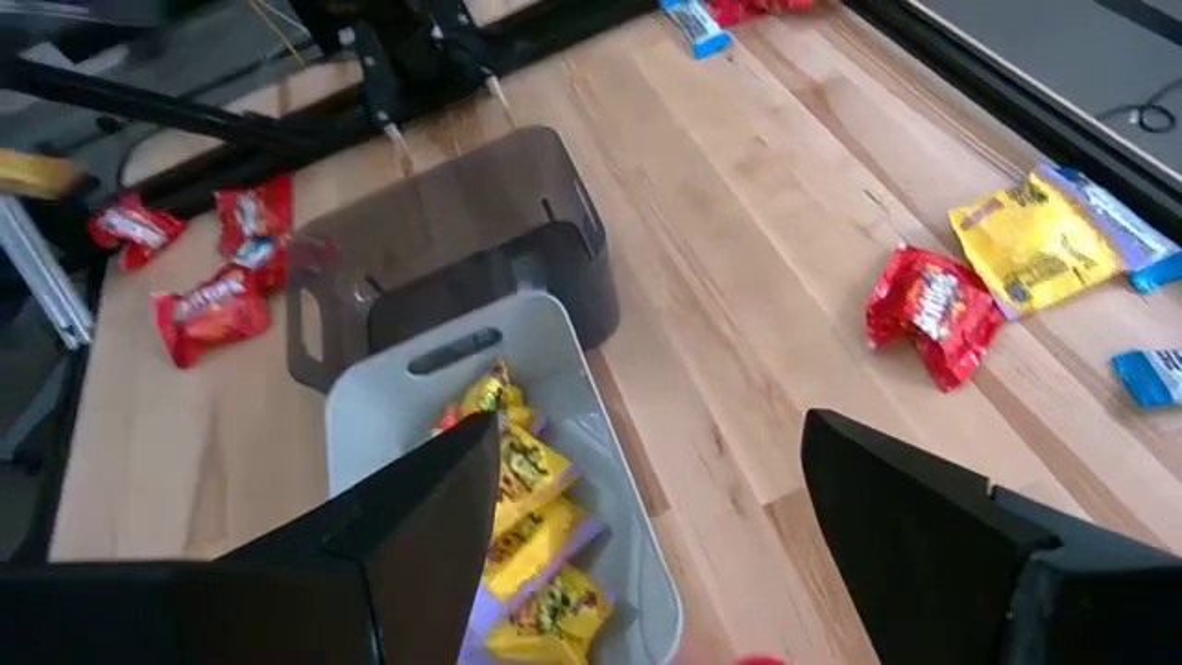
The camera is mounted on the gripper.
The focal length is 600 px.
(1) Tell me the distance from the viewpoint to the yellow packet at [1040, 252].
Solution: 0.339 meters
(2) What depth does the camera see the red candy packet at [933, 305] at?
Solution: 0.336 meters
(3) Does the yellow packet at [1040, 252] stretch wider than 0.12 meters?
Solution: No
